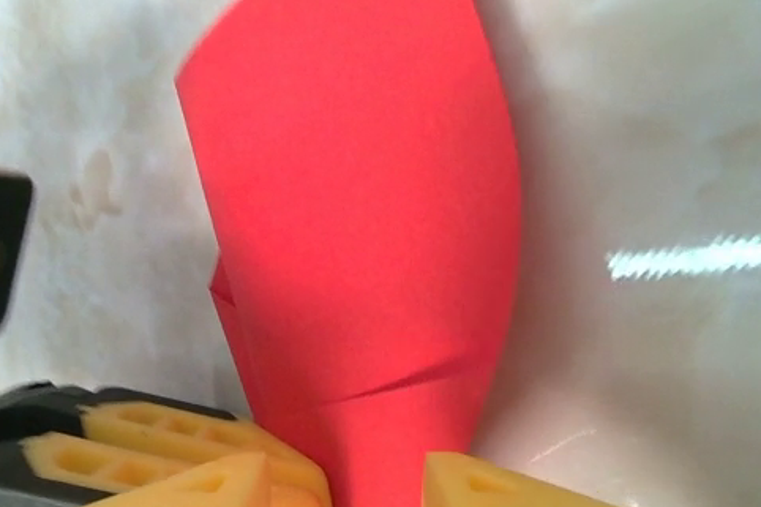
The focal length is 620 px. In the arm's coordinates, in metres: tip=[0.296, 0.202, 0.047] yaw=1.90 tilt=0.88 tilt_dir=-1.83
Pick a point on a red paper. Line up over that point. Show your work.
Red paper: pixel (346, 112)
Where the gripper would land: (477, 430)
Offset right in the picture ≈ -0.028 m
Offset up in the picture ≈ 0.063 m
Picture right, in the arm's axes = (cos(yaw), sin(yaw)) = (cos(1.90), sin(1.90)) = (-0.323, 0.946)
Picture up, in the arm's axes = (-sin(yaw), cos(yaw)) = (-0.946, -0.323)
Move = offset right * picture right + offset up * picture up = -0.028 * (-0.323, 0.946) + 0.063 * (-0.946, -0.323) = (-0.051, -0.047) m
New position = tip + move = (0.296, 0.202) + (-0.051, -0.047) = (0.245, 0.155) m
Length of the move = sqrt((-0.051)^2 + (-0.047)^2) = 0.069 m
Lined up already (within 0.02 m)? 0.069 >= 0.02, so no
